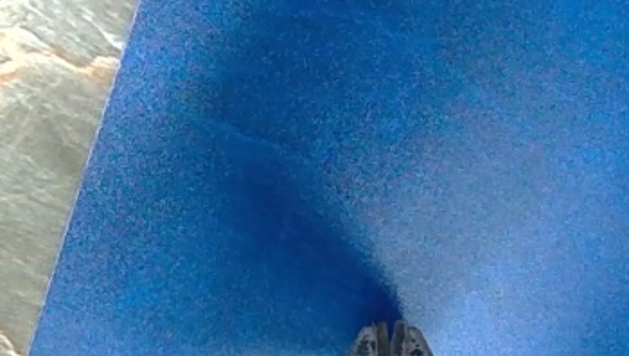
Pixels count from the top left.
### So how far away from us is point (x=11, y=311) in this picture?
Roughly 0.14 m.

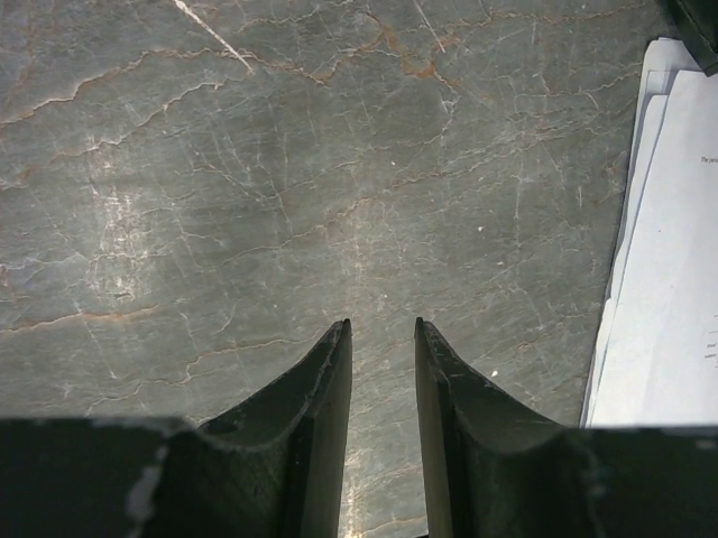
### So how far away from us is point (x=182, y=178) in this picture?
Roughly 0.22 m.

